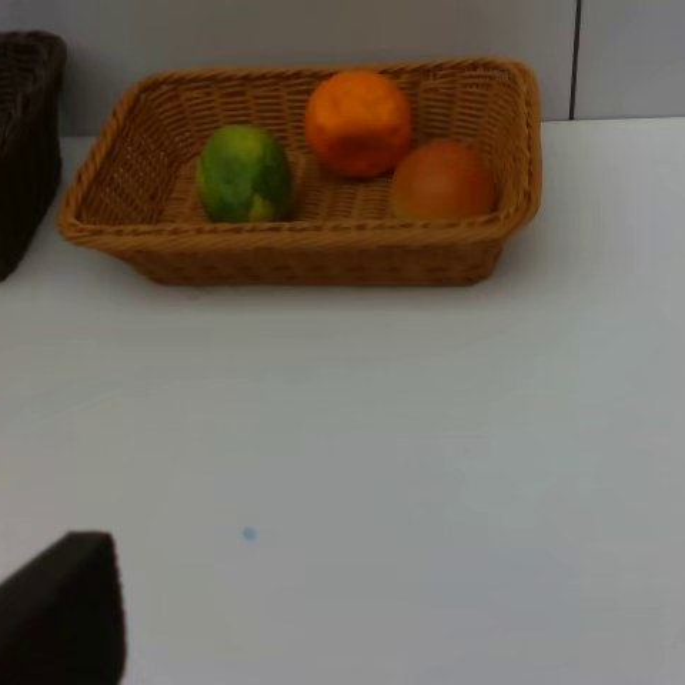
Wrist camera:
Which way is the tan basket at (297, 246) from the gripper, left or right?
Looks like left.

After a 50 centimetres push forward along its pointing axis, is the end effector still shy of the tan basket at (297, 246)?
No

